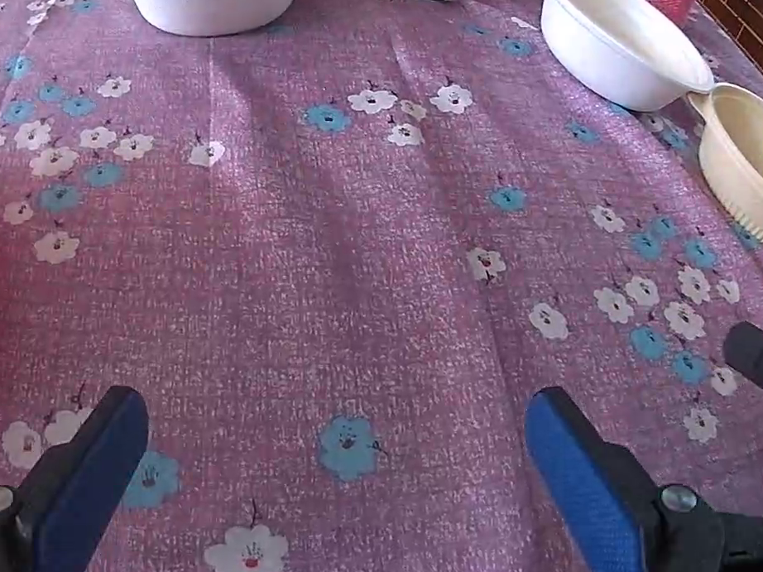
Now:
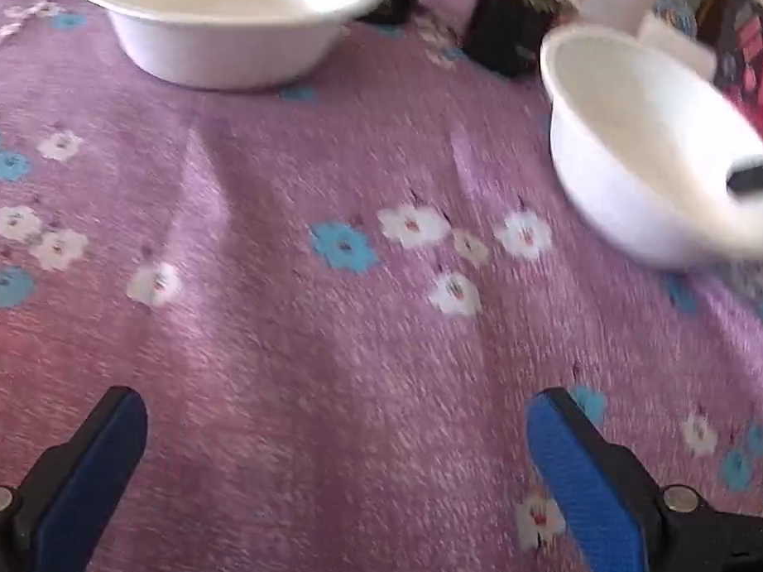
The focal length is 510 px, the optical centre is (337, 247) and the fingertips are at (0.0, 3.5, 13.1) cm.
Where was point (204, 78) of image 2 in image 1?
[211, 27]
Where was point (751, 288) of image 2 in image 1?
[656, 124]
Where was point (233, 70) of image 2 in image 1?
[232, 19]
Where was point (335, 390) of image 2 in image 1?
[335, 194]
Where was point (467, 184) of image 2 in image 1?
[408, 73]
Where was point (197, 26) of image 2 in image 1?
out of view
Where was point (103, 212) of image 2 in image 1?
[160, 120]
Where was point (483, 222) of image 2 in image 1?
[421, 94]
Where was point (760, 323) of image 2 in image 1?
[659, 148]
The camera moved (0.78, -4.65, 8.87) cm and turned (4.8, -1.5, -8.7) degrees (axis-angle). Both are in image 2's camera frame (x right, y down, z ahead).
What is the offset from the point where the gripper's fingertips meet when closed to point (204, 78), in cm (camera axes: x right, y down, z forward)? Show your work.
Match in image 1: (211, 27)
Lens distortion: too large to triangulate
Estimated depth ≈ 21.5 cm
Right of the camera ≈ -6.0 cm
Down from the camera ≈ -7.6 cm
Offset = (right, down, depth) - fingertips = (-6.0, -7.6, 21.5) - (0.0, 3.5, 13.1) = (-6.0, -11.1, 8.4) cm
Between the fingers? no
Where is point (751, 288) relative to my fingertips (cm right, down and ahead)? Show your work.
Match in image 1: (656, 124)
Lens distortion: too large to triangulate
Estimated depth ≈ 20.9 cm
Right of the camera ≈ 22.6 cm
Down from the camera ≈ 2.2 cm
Offset = (right, down, depth) - fingertips = (22.6, 2.2, 20.9) - (0.0, 3.5, 13.1) = (22.6, -1.3, 7.8) cm
Between the fingers? no
